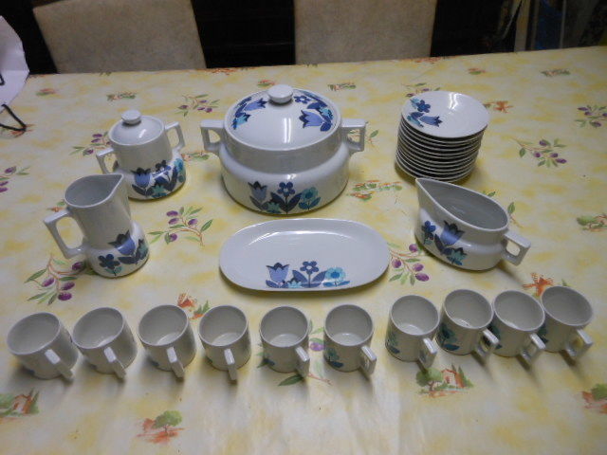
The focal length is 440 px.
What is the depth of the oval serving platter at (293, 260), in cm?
64.1
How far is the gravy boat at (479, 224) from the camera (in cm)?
64.3
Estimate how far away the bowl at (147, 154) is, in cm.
75.4
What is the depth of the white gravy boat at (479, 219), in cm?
64.3
